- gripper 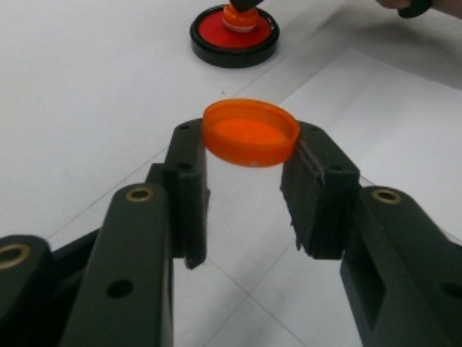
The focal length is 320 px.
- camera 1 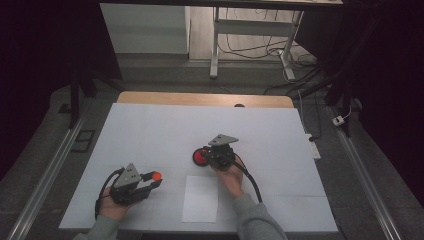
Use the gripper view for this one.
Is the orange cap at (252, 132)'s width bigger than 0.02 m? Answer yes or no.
yes

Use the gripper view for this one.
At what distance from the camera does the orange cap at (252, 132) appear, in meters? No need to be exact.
~0.11 m

